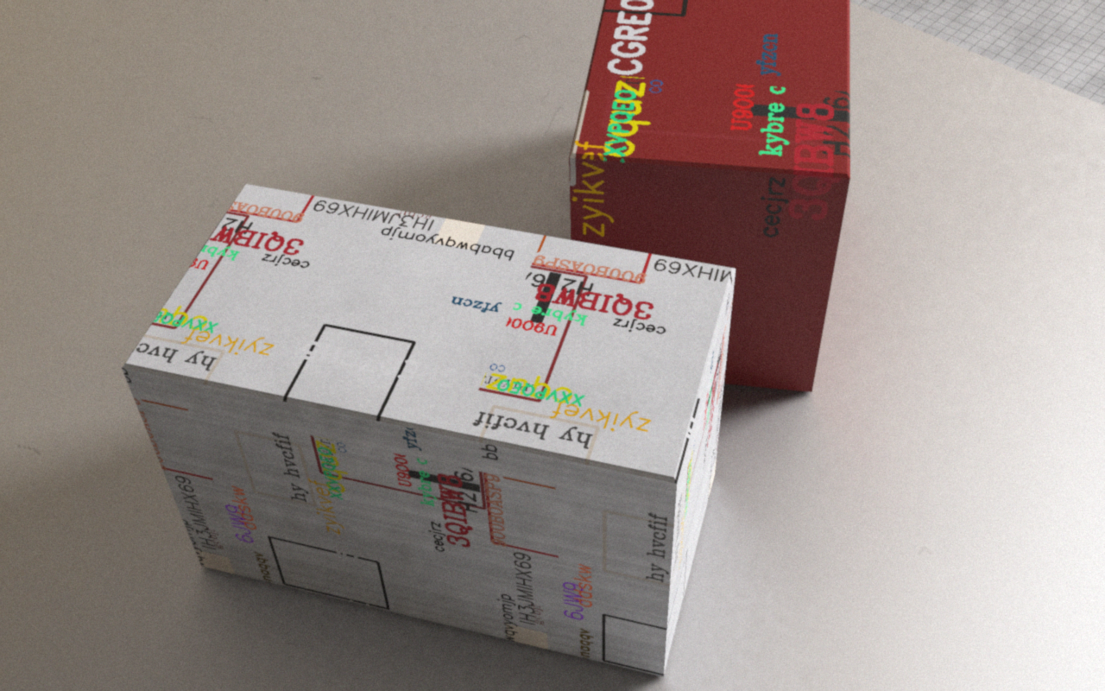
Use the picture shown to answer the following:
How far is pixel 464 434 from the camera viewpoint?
0.26 m

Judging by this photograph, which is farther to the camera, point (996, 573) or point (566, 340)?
point (996, 573)

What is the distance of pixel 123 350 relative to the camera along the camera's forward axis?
380 millimetres

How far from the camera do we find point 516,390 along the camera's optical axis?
10.43 inches

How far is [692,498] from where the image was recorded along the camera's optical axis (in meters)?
0.29

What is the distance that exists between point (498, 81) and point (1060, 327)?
8.09 inches

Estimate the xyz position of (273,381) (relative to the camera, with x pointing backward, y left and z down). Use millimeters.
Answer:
(-268, 57, 7)

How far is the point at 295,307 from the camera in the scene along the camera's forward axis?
283 mm

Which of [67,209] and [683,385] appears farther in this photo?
[67,209]

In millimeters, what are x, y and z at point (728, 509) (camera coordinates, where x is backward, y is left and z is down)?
(-336, -45, 42)

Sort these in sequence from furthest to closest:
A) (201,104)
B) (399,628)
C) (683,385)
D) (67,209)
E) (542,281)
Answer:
(201,104)
(67,209)
(399,628)
(542,281)
(683,385)

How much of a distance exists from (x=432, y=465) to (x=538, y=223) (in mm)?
159

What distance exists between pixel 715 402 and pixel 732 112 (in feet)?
0.24

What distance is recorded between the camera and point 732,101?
1.066ft

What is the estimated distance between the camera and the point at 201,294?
286mm

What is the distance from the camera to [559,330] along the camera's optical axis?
0.905 feet

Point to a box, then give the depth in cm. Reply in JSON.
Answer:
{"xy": [724, 159], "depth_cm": 31.0}

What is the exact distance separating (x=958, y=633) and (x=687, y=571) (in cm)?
6.5
